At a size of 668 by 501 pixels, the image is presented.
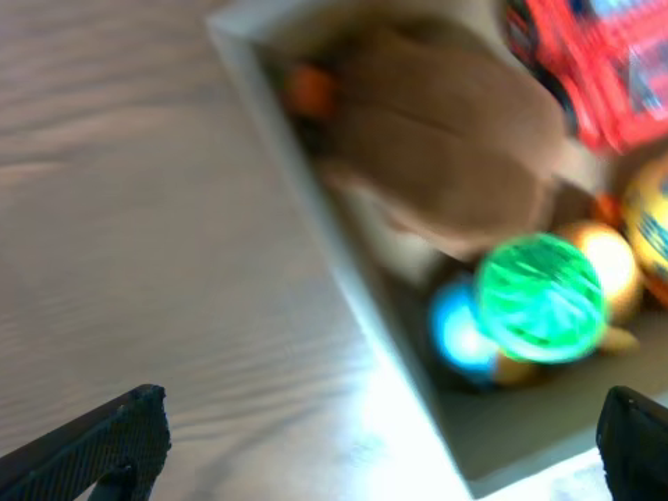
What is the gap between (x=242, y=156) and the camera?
257mm

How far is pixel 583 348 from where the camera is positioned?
169 millimetres

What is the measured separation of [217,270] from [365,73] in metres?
0.14

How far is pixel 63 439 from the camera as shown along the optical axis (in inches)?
2.86

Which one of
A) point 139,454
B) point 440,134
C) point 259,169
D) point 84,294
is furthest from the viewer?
point 84,294

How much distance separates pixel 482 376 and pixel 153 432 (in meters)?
0.16

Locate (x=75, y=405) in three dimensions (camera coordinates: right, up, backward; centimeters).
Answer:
(-15.4, -9.3, -28.4)

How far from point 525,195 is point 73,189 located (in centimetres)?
24.5

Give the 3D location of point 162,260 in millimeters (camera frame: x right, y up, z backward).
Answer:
(-97, -6, -268)

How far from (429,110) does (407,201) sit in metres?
0.04

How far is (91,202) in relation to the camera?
27.1cm

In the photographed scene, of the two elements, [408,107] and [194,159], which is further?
[194,159]

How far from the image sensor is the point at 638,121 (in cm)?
17.4

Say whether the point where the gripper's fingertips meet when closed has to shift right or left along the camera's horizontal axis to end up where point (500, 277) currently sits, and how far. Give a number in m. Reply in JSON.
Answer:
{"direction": "right", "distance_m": 0.058}

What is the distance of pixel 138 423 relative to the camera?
0.09m

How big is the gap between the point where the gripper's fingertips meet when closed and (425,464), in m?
0.19

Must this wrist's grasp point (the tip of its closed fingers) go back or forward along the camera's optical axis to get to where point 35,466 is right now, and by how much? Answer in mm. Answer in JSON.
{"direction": "back", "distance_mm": 30}

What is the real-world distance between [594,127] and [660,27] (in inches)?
1.68

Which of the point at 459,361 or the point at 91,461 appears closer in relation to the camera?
the point at 91,461

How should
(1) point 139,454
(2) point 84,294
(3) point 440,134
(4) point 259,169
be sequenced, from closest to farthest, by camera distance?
1. (1) point 139,454
2. (3) point 440,134
3. (4) point 259,169
4. (2) point 84,294

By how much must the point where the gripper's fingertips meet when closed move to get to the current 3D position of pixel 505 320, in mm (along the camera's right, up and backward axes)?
(60, 6, -78)

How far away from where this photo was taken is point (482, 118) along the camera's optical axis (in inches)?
6.57

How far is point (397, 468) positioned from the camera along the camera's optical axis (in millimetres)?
261

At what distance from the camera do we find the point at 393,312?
0.25 metres

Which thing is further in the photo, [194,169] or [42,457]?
[194,169]

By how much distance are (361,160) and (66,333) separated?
0.698ft

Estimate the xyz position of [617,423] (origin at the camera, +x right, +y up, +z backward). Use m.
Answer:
(0.056, -0.034, -0.084)
